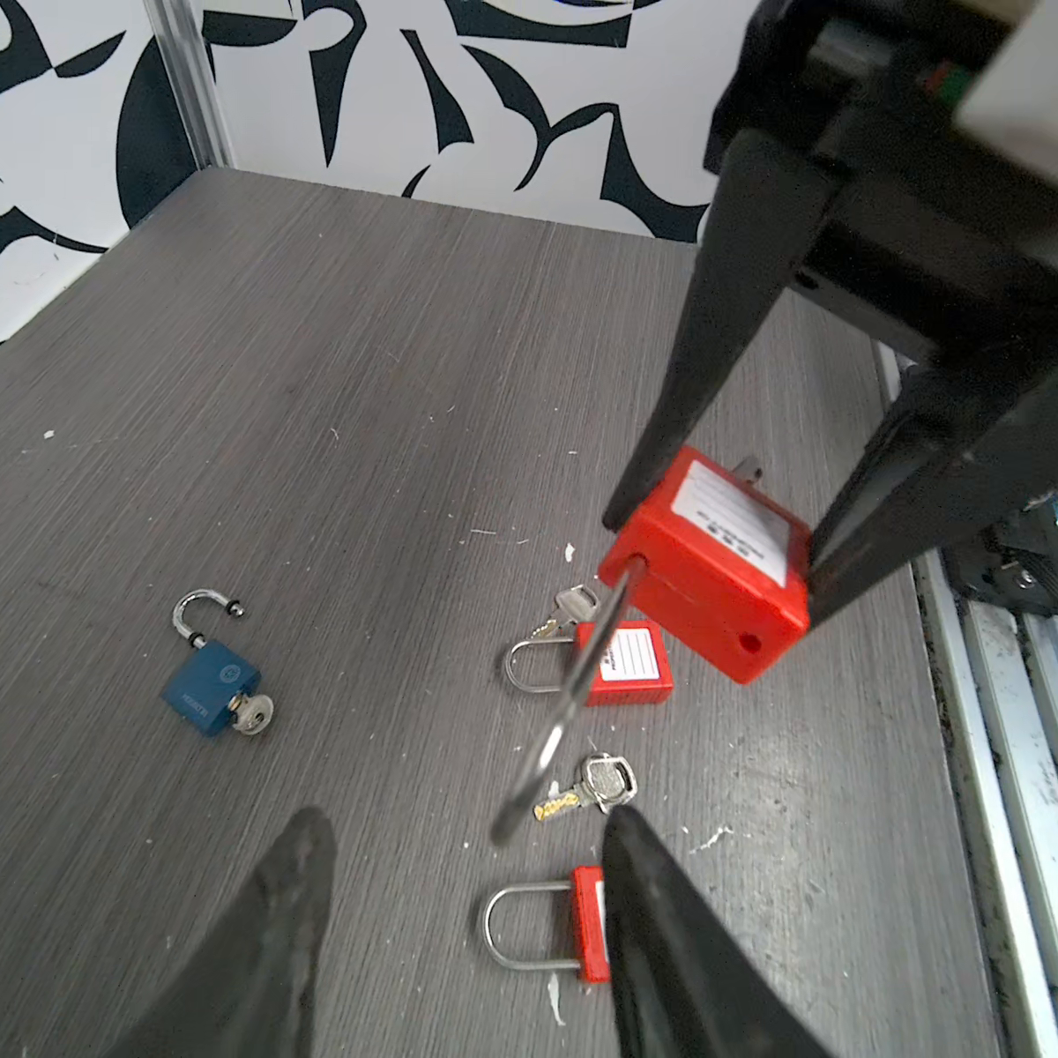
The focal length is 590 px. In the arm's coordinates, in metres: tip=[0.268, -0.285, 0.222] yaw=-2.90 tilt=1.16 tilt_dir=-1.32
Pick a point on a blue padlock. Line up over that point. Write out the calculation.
Blue padlock: at (212, 696)
Going straight down, the gripper lands at: (473, 964)
Gap right in the image ~ -0.133 m
Gap up in the image ~ 0.107 m
Image right, in the arm's axes = (cos(yaw), sin(yaw)) = (cos(-2.90), sin(-2.90)) = (-0.971, -0.239)
Image up, in the arm's axes = (-sin(yaw), cos(yaw)) = (0.239, -0.971)
Move = gap right * image right + gap up * image up = -0.133 * (-0.971, -0.239) + 0.107 * (0.239, -0.971) = (0.155, -0.072) m
Goal = tip + move = (0.268, -0.285) + (0.155, -0.072) = (0.423, -0.357) m
Distance to move = sqrt(0.155**2 + (-0.072)**2) = 0.171 m
Lined up to begin with (within 0.02 m)? 0.171 >= 0.02, so no
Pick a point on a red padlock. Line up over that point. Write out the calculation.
Red padlock: at (724, 545)
Going straight down, the gripper lands at: (473, 964)
Gap right in the image ~ 0.057 m
Gap up in the image ~ 0.051 m
Image right, in the arm's axes = (cos(yaw), sin(yaw)) = (cos(-2.90), sin(-2.90)) = (-0.971, -0.239)
Image up, in the arm's axes = (-sin(yaw), cos(yaw)) = (0.239, -0.971)
Move = gap right * image right + gap up * image up = 0.057 * (-0.971, -0.239) + 0.051 * (0.239, -0.971) = (-0.043, -0.063) m
Goal = tip + move = (0.268, -0.285) + (-0.043, -0.063) = (0.225, -0.348) m
Distance to move = sqrt((-0.043)**2 + (-0.063)**2) = 0.076 m
Lined up to begin with (within 0.02 m)? 0.076 >= 0.02, so no
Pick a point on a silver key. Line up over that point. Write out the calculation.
Silver key: at (607, 787)
Going straight down, the gripper lands at: (473, 964)
Gap right in the image ~ 0.069 m
Gap up in the image ~ 0.066 m
Image right, in the arm's axes = (cos(yaw), sin(yaw)) = (cos(-2.90), sin(-2.90)) = (-0.971, -0.239)
Image up, in the arm's axes = (-sin(yaw), cos(yaw)) = (0.239, -0.971)
Move = gap right * image right + gap up * image up = 0.069 * (-0.971, -0.239) + 0.066 * (0.239, -0.971) = (-0.051, -0.081) m
Goal = tip + move = (0.268, -0.285) + (-0.051, -0.081) = (0.217, -0.366) m
Distance to move = sqrt((-0.051)**2 + (-0.081)**2) = 0.096 m
Lined up to begin with (within 0.02 m)? 0.096 >= 0.02, so no
